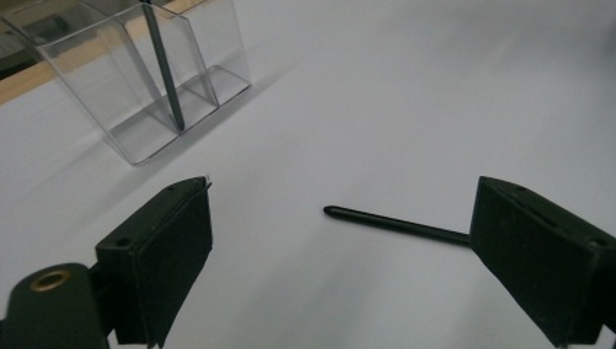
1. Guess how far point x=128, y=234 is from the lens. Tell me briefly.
Measured from the camera, point x=128, y=234 is 6.5 centimeters away.
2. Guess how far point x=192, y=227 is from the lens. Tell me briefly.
Measured from the camera, point x=192, y=227 is 8.1 centimeters away.
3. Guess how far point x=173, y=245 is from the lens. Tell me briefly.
Measured from the camera, point x=173, y=245 is 7.3 centimeters away.
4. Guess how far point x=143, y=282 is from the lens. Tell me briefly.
Measured from the camera, point x=143, y=282 is 6.3 centimeters away.
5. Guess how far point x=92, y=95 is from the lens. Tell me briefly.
Measured from the camera, point x=92, y=95 is 19.1 centimeters away.
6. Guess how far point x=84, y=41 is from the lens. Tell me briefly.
Measured from the camera, point x=84, y=41 is 17.4 centimeters away.
